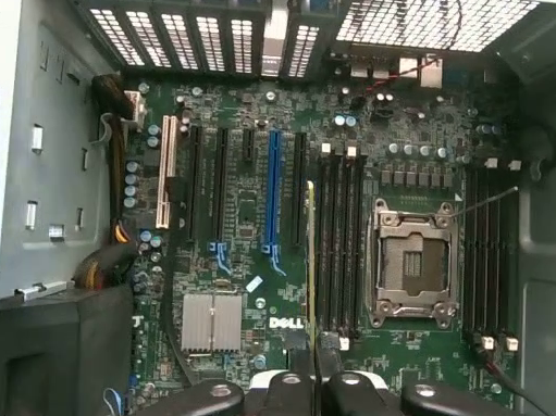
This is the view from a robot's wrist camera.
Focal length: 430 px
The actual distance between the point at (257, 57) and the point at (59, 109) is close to 14 cm.
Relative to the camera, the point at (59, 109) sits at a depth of 24 cm.
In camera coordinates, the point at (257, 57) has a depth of 30 cm.
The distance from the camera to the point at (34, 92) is 21 cm.
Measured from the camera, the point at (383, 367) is 34 cm away.
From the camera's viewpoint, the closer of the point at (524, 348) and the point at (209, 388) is the point at (209, 388).
